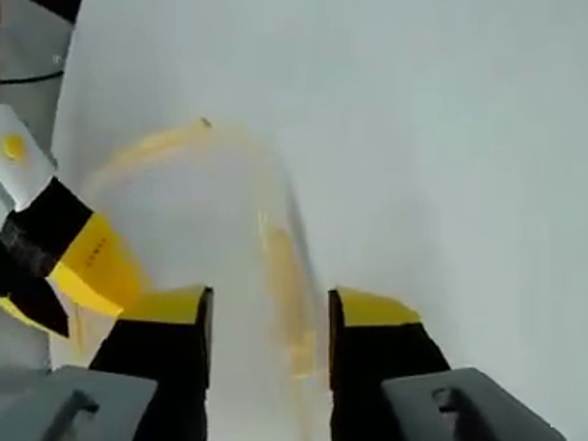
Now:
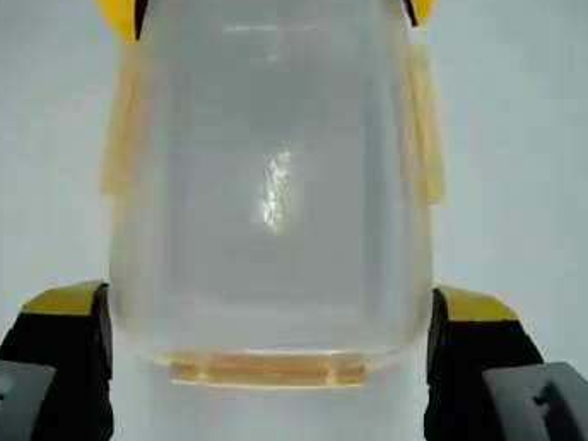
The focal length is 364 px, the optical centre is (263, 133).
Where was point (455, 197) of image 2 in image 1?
[547, 194]
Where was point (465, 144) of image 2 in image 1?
[541, 145]
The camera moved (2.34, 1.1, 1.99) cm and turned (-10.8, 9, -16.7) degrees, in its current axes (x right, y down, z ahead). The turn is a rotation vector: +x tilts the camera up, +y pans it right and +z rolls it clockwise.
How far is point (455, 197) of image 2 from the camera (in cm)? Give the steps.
Match in image 1: (547, 194)
Lens distortion: too large to triangulate
Depth by eye: about 17.9 cm
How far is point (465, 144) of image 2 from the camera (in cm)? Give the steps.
Match in image 1: (541, 145)
Lens distortion: too large to triangulate
Depth by eye: about 18.8 cm
